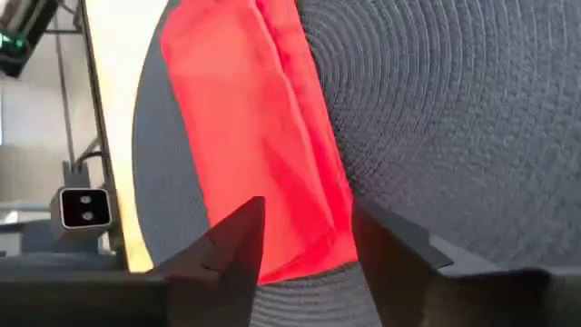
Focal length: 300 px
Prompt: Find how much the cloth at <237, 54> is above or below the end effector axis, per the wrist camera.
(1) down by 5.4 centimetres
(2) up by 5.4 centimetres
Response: 2

